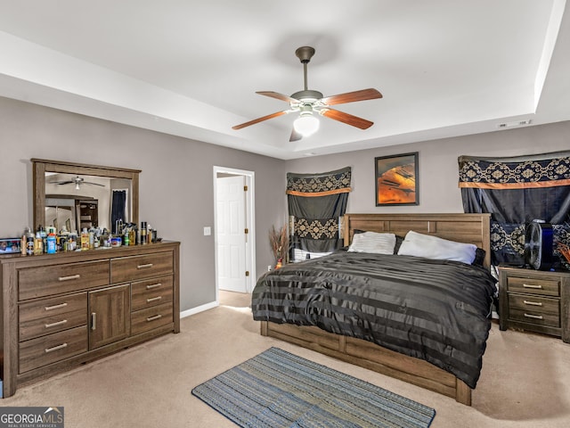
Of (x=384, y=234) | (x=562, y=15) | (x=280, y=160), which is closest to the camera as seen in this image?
(x=562, y=15)

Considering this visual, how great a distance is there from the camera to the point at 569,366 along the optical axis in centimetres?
270

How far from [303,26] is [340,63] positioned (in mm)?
661

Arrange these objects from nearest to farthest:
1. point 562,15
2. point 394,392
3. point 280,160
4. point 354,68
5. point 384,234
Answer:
point 562,15
point 394,392
point 354,68
point 384,234
point 280,160

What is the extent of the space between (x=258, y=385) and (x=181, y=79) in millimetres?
2873

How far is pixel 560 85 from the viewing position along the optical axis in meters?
2.60

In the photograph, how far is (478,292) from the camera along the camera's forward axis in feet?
9.09

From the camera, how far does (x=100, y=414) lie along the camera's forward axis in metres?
2.13

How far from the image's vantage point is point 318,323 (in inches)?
114

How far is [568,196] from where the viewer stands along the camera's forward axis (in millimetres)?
3551

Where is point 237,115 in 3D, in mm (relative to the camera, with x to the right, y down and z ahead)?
(-639, -1320, 4199)

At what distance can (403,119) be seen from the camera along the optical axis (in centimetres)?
407

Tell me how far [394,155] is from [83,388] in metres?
4.58

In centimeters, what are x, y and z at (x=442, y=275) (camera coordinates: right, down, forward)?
(148, 57, 294)

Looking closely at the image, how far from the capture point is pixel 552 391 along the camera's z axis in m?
2.35

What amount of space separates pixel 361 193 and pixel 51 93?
413 cm

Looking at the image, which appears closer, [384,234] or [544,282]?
[544,282]

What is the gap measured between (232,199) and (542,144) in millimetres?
4337

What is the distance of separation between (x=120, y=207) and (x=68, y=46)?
1586 mm

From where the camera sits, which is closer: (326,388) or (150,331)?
(326,388)

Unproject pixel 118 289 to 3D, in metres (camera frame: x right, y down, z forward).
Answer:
(-1.60, 0.72, 3.00)

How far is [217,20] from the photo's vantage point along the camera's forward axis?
7.05 ft
